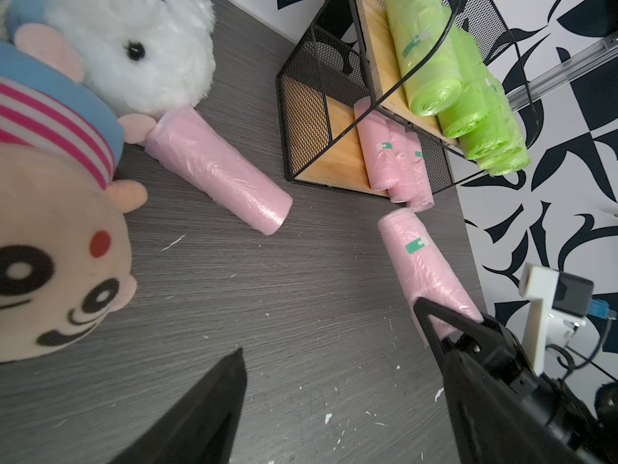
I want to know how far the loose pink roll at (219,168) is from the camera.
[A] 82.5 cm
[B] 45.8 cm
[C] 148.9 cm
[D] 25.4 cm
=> [D]
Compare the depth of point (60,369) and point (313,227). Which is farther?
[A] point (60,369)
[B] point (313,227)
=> [B]
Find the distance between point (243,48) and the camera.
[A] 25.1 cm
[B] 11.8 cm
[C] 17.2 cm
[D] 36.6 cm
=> [D]
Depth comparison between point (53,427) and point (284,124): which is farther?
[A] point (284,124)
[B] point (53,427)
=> [A]
